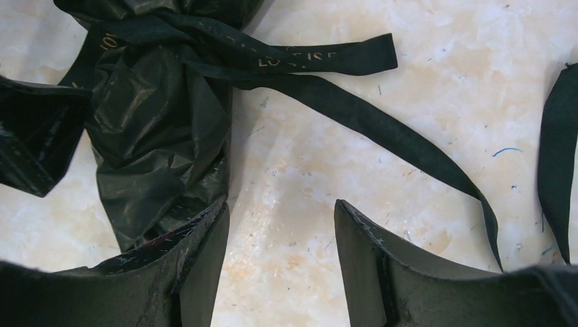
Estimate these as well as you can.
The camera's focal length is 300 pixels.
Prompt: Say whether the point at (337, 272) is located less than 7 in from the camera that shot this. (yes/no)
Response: No.

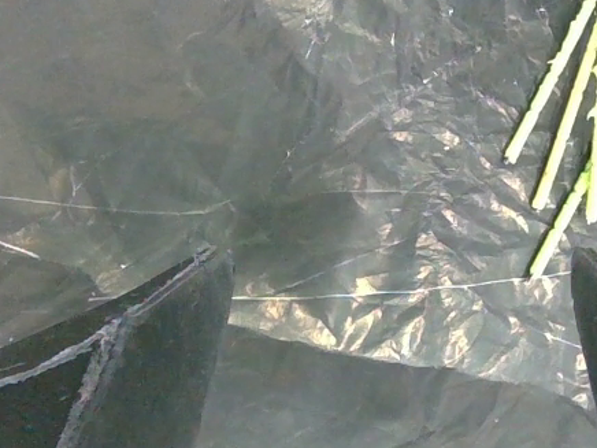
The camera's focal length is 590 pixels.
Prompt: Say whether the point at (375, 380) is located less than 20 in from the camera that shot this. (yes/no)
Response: Yes.

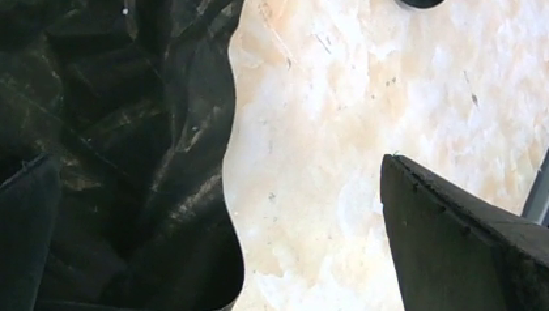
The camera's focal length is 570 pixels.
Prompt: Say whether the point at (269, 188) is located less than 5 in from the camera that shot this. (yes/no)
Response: No.

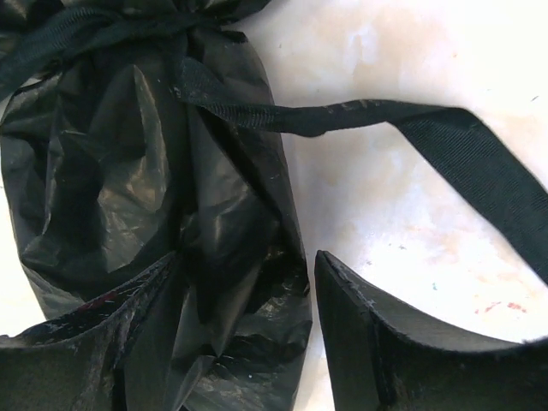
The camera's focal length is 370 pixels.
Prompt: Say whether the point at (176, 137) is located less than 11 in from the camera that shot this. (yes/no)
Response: Yes.

